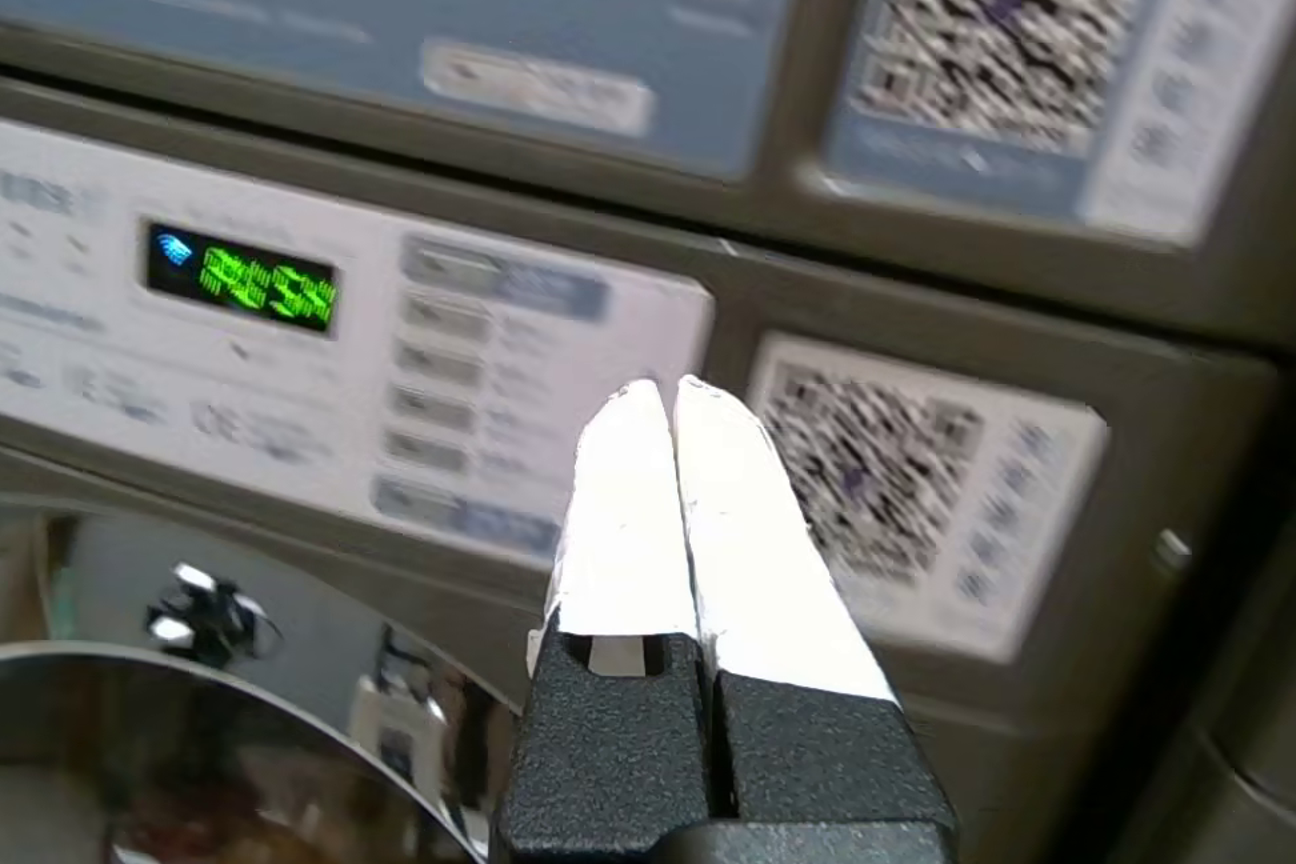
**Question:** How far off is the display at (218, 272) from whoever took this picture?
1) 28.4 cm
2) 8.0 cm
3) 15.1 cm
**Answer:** 1)

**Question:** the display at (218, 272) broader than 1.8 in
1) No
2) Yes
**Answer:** 1)

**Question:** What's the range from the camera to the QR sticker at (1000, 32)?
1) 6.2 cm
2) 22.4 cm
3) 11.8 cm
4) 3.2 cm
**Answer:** 2)

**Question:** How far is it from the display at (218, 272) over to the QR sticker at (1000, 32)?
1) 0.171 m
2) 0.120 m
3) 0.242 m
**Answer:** 3)

